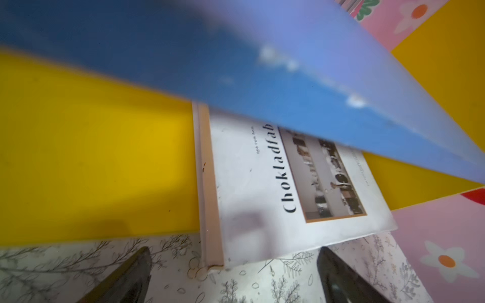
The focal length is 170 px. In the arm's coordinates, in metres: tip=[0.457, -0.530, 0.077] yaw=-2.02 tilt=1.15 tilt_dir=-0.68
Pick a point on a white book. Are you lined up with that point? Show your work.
White book: at (290, 195)
Spot straight below the gripper: (200, 268)
Error right in the image ≈ 0.057 m
Error up in the image ≈ 0.048 m
Image right, in the arm's axes = (cos(yaw), sin(yaw)) = (cos(-2.02), sin(-2.02)) = (-0.434, -0.901)
Image up, in the arm's axes = (-sin(yaw), cos(yaw)) = (0.901, -0.434)
Move = error right · image right + error up · image up = 0.057 · (-0.434, -0.901) + 0.048 · (0.901, -0.434) = (0.019, -0.072) m
Goal = tip + move = (0.457, -0.530) + (0.019, -0.072) = (0.476, -0.602) m
Length of the move = √(0.019² + (-0.072)²) = 0.074 m
Lined up (within 0.02 m)? 0.074 ≥ 0.02, so no
